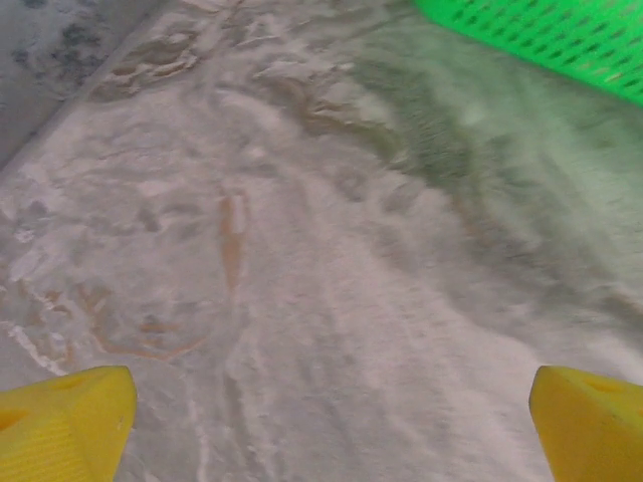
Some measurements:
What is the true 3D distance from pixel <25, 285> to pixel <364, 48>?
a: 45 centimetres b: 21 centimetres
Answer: b
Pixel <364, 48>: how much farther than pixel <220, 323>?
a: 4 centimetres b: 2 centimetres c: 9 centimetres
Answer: a
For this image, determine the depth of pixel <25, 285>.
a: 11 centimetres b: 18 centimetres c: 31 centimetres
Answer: b
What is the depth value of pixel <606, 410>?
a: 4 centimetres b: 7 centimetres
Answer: b
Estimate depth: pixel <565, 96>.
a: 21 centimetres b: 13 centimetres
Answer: a
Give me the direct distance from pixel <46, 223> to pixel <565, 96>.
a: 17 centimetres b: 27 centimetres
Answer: b
